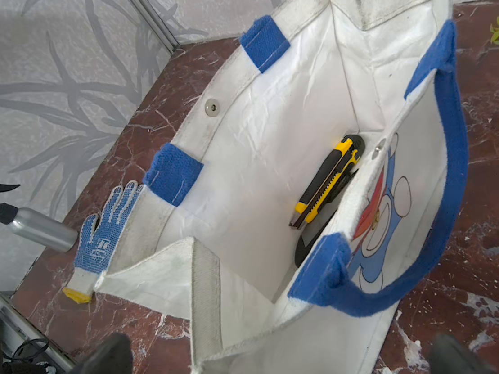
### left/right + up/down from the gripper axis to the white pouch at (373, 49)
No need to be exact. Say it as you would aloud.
right eight centimetres, up six centimetres

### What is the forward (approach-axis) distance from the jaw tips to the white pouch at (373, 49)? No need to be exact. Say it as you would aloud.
twenty-three centimetres

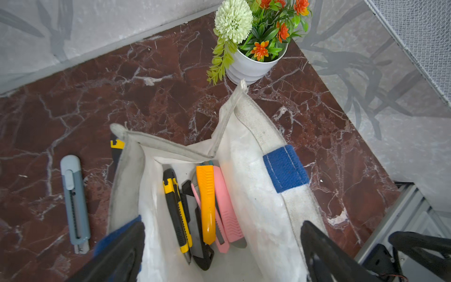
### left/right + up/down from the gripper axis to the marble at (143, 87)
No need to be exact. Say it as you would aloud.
left nineteen centimetres, up three centimetres

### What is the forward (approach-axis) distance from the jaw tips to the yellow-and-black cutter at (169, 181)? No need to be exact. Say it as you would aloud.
seventeen centimetres

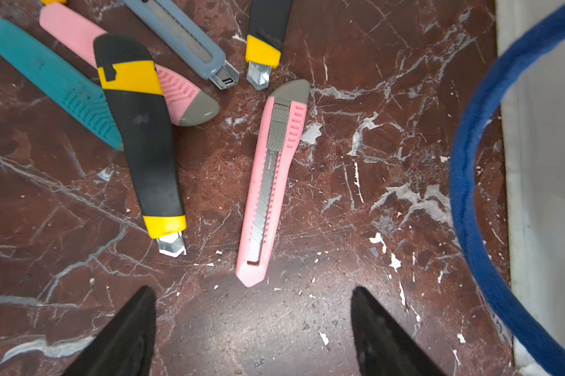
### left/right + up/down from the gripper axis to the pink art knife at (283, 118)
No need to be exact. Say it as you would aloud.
right two centimetres, up one centimetre

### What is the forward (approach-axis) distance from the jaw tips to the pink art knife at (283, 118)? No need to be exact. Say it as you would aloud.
fourteen centimetres

